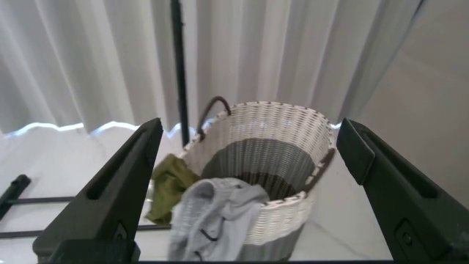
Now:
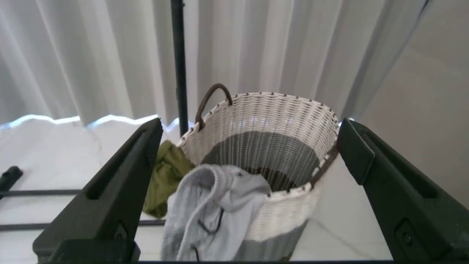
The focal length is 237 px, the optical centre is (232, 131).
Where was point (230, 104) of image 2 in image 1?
[229, 114]
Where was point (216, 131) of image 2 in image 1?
[216, 140]
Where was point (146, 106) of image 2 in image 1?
[147, 112]
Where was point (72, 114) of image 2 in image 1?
[75, 120]
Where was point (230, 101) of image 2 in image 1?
[229, 111]
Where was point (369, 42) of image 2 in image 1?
[364, 46]
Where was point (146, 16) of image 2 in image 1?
[146, 26]
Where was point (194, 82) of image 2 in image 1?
[194, 88]
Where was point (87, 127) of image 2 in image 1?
[91, 134]
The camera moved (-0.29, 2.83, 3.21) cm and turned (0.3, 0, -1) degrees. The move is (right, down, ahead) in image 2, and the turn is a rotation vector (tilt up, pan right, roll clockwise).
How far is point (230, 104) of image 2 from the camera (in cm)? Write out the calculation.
Same point in image 1: (229, 114)
Lens distortion: small
With the camera's turn undone = (229, 114) rotated by (-0.3, 0, 1) degrees = (229, 115)
Disparity in y = 115 - 104 = 11 px
Pixels from centre = 115 - 131 = -16 px
Depth = (focal length * move down - pixels from centre * move ahead) / disparity = (237 * 2.83 - (-16) * 3.21) / 11 = (670.71 - (-51.36)) / 11 = 722.07 / 11 = 65.6 cm
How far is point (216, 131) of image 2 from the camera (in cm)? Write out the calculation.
Same point in image 1: (216, 140)
Lens distortion: small
With the camera's turn undone = (216, 140) rotated by (-0.3, 0, 1) degrees = (216, 141)
Disparity in y = 141 - 131 = 10 px
Pixels from centre = 141 - 131 = 10 px
Depth = (focal length * move down - pixels from centre * move ahead) / disparity = (237 * 2.83 - 10 * 3.21) / 10 = (670.71 - 32.1) / 10 = 638.61 / 10 = 63.9 cm
